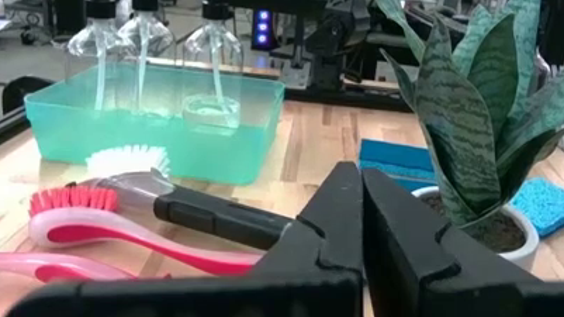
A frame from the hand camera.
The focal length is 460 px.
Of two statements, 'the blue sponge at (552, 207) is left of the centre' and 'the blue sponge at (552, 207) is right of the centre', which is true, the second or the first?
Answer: The second
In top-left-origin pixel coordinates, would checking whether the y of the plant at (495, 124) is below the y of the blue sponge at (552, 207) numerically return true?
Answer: Yes
